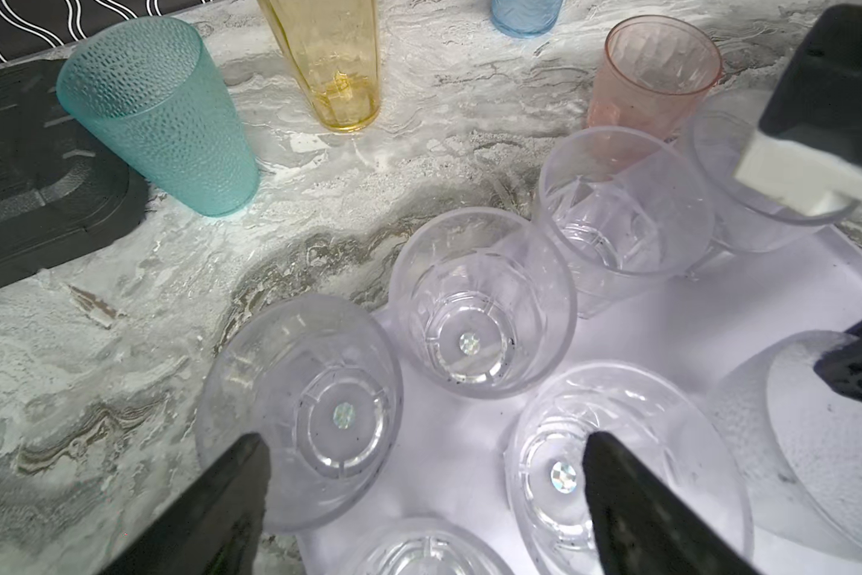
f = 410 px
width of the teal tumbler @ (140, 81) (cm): 7.4
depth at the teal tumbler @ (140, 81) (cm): 26.2
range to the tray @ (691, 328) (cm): 25.8
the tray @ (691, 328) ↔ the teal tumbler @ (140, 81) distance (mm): 383
